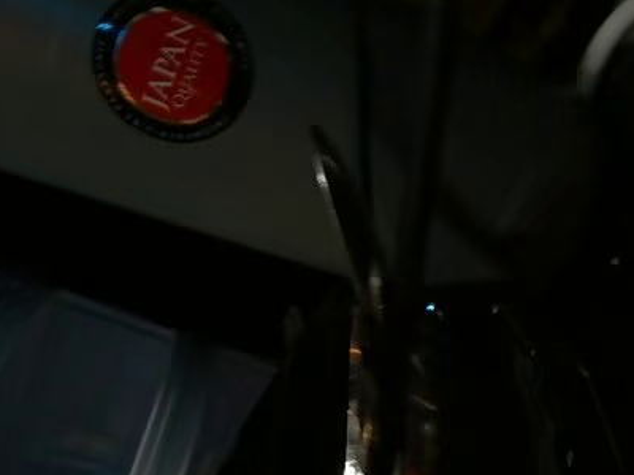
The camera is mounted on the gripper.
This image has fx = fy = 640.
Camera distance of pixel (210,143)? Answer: 22.0 cm
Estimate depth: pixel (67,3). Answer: 20.4 cm
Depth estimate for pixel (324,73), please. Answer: 21.7 cm
